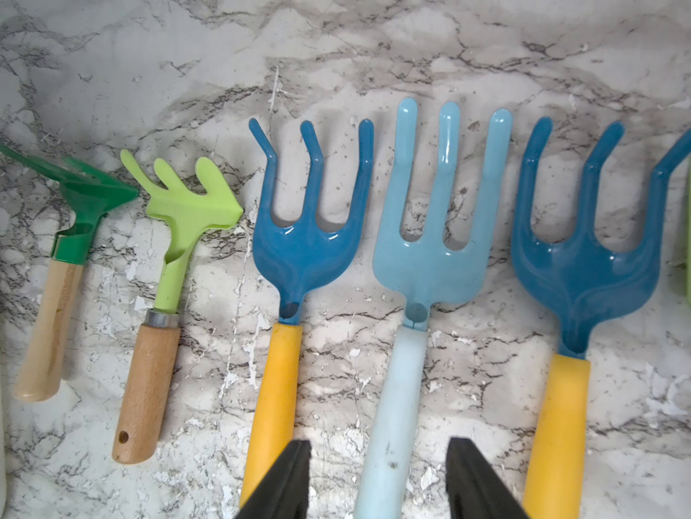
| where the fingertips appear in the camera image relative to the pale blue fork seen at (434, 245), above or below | below |
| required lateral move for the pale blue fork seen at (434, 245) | right |
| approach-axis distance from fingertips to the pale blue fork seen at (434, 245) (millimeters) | 105 |
